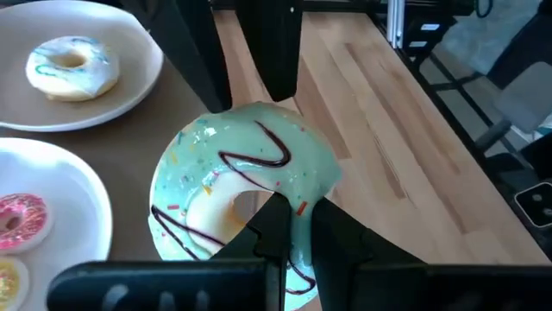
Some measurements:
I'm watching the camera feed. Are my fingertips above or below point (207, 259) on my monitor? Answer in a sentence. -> In the frame, the fingertips are above point (207, 259).
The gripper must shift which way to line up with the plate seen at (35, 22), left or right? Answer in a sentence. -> Horizontally, the plate seen at (35, 22) is offset from the gripper to the left.
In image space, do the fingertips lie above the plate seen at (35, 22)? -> No.
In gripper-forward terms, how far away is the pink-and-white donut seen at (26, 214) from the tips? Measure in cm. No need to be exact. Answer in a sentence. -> The approach depth from the fingertips to the pink-and-white donut seen at (26, 214) is about 10cm.
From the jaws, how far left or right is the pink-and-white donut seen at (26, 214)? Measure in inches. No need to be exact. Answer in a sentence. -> The side offset from the fingertips to the pink-and-white donut seen at (26, 214) works out to 8in left.
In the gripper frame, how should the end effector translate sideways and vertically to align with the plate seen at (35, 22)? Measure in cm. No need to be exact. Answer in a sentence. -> The alignment correction needed for the plate seen at (35, 22) in the tool frame is 31cm left and 10cm up.
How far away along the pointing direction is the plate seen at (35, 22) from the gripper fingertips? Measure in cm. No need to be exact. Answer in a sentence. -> The gripper's remaining advance to be level with the plate seen at (35, 22) is 28cm.
